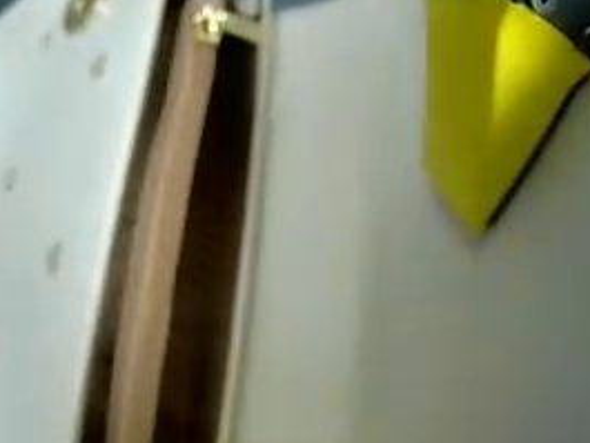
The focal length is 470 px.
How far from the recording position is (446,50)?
7.4 centimetres

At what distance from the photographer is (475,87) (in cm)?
7.0

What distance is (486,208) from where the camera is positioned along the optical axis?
0.267 ft

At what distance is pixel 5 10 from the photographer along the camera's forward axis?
194mm

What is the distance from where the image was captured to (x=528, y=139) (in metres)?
0.071
